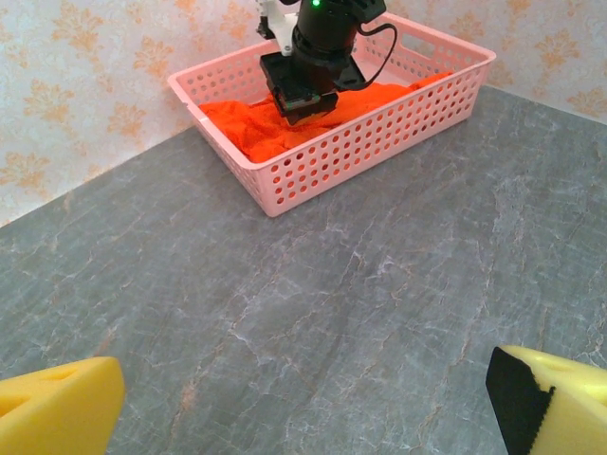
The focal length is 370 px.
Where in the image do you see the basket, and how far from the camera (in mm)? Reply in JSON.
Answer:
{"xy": [322, 166], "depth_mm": 400}

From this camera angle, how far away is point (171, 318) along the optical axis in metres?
0.345

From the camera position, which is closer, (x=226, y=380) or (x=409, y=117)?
(x=226, y=380)

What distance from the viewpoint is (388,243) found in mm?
375

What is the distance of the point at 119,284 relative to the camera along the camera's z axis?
0.377 meters

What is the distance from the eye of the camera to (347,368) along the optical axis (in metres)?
0.298

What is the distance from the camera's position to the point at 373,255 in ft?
1.206

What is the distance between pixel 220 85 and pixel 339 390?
43.3 centimetres

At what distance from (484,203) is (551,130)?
0.168 metres

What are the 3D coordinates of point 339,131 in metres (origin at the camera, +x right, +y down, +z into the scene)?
(0.040, -0.097, 0.374)

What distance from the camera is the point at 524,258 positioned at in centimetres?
34.6

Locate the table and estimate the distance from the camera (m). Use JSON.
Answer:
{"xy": [332, 303], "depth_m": 0.338}

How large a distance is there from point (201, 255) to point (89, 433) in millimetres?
316

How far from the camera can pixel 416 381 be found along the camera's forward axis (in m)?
0.285

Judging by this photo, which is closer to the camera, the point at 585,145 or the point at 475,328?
the point at 475,328

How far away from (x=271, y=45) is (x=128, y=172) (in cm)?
27.1

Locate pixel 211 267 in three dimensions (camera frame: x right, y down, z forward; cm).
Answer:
(-8.8, 4.0, 37.9)

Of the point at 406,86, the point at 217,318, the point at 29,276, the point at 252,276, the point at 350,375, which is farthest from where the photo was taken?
the point at 406,86

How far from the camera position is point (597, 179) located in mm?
401

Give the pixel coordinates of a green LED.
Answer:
(315, 3)
